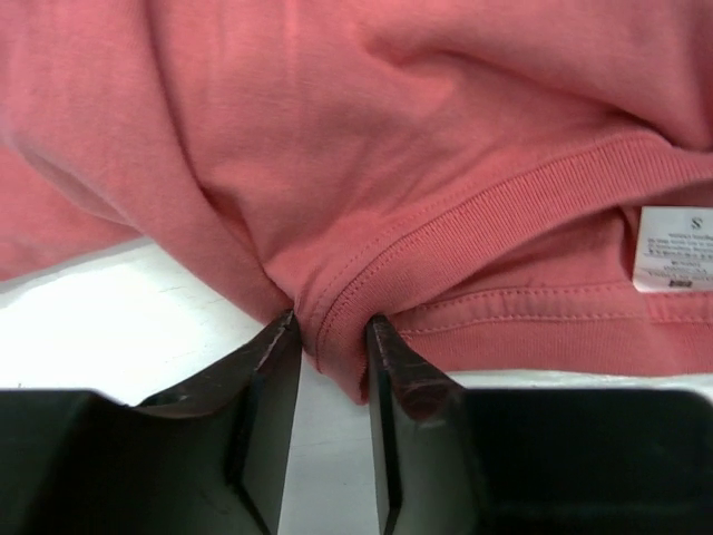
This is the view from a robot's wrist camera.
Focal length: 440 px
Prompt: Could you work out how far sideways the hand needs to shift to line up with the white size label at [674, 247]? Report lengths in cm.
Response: right 10.2 cm

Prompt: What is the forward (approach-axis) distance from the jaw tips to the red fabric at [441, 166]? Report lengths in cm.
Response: ~2.4 cm

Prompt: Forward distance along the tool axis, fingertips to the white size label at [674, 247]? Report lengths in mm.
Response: ~6 mm

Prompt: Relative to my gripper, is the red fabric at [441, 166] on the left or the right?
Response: right

